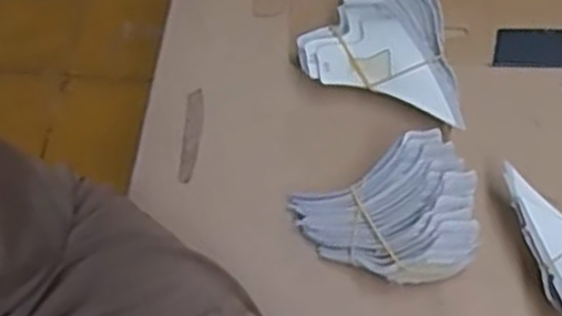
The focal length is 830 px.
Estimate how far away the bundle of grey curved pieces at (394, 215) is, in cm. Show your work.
Opposite edges: (287, 206), (475, 206)
True size ≈ 9.2 cm
Size in the image = 475 - 287 = 188 px
Distance from the camera = focal length · true size / size in the image = 830 · 9.2 / 188 = 40.6 cm
